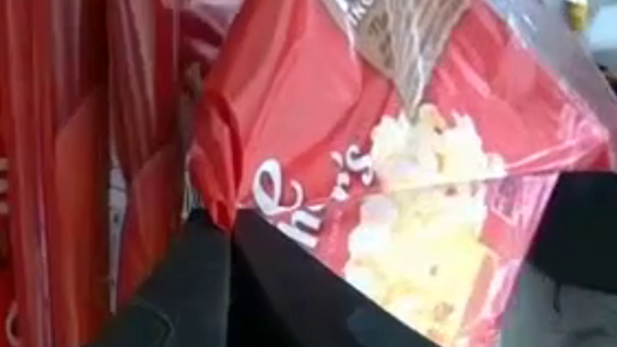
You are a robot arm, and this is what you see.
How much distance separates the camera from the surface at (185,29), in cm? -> 11.8 centimetres
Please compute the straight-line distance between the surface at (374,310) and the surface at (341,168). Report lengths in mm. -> 46 millimetres
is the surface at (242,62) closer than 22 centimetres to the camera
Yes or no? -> yes
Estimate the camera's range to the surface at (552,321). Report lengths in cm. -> 228.1 centimetres
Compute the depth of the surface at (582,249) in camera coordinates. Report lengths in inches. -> 82.2 inches
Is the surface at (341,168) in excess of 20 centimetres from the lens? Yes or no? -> no
